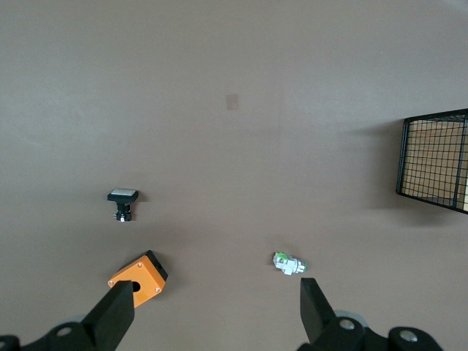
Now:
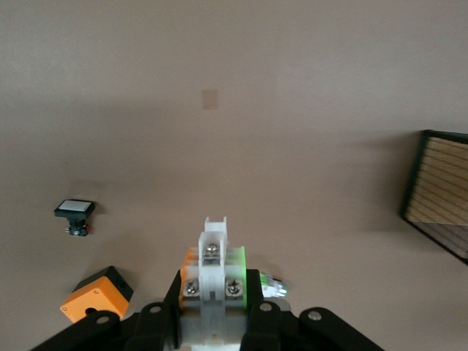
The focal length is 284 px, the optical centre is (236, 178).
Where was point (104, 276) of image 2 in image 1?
[145, 255]
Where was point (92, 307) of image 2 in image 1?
[136, 281]
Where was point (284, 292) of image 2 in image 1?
[303, 268]
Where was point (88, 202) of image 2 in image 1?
[133, 190]
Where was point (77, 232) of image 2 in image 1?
[123, 217]
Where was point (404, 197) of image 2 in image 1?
[399, 175]
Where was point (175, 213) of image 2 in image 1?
[205, 199]
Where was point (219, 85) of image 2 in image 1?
[238, 91]
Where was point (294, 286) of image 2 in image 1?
[311, 262]
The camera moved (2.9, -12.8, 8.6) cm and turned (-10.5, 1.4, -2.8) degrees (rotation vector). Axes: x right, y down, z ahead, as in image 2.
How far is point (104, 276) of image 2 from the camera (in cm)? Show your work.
Match in image 1: (145, 255)
Lens distortion: small
Corrected for the turn = (145, 255) rotated by (10.5, -1.4, 2.8) degrees = (138, 197)
Disparity in y = 197 − 276 = -79 px
Pixels from centre = 197 − 178 = 19 px
Depth = (focal length × move down − pixels from centre × move ahead) / disparity = (284 × (-12.8) − 19 × 8.6) / (-79) = (-3635.2 − 163.4) / (-79) = -3798.6 / (-79) = 48.1 cm
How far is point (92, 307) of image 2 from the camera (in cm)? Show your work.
Match in image 1: (136, 281)
Lens distortion: small
Corrected for the turn = (136, 281) rotated by (10.5, -1.4, 2.8) degrees = (129, 221)
Disparity in y = 221 − 307 = -86 px
Pixels from centre = 221 − 178 = 43 px
Depth = (focal length × move down − pixels from centre × move ahead) / disparity = (284 × (-12.8) − 43 × 8.6) / (-86) = (-3635.2 − 369.8) / (-86) = -4005 / (-86) = 46.6 cm
